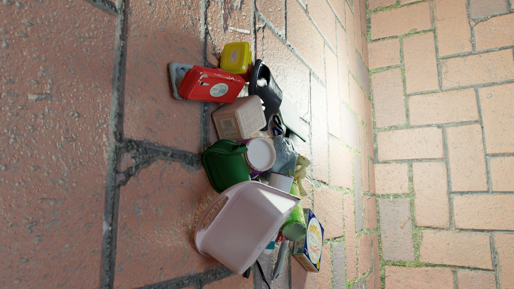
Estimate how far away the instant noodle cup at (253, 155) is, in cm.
91.3
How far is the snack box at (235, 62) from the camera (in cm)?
96.0
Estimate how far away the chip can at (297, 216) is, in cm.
110.6
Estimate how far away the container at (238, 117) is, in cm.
92.5
